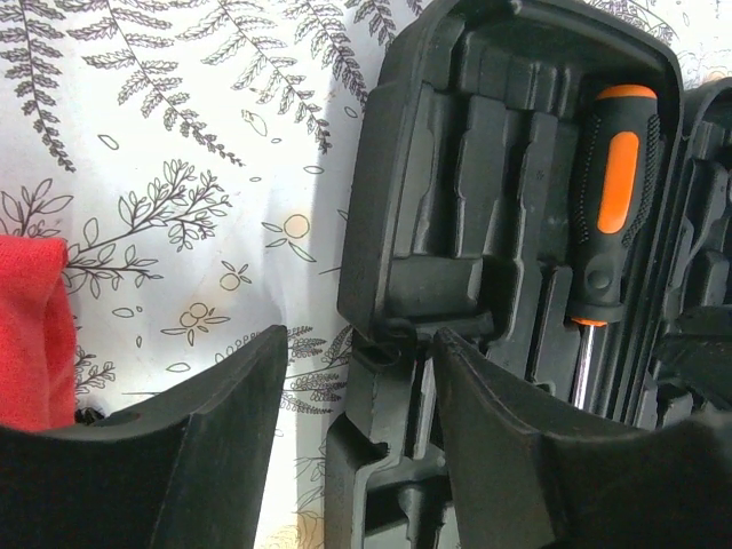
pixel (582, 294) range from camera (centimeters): 18.3
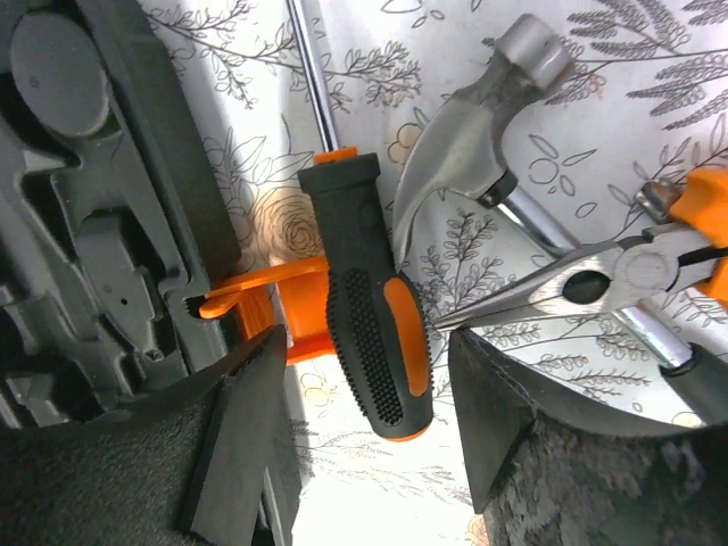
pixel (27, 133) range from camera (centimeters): 14.7
